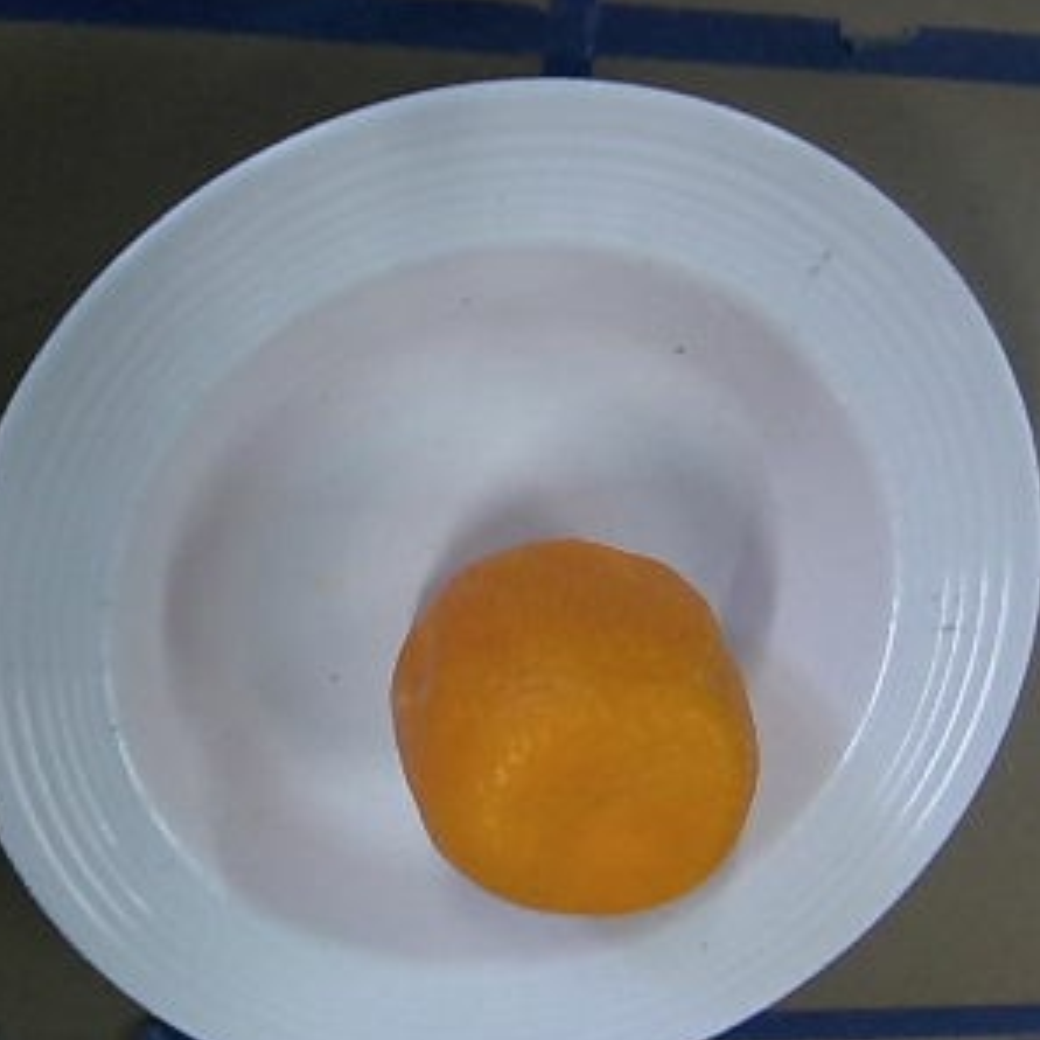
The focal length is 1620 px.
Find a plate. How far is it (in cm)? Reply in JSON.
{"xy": [474, 320], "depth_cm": 31.5}
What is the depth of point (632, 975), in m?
0.37
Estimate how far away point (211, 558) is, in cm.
33.0
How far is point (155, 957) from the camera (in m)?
0.34
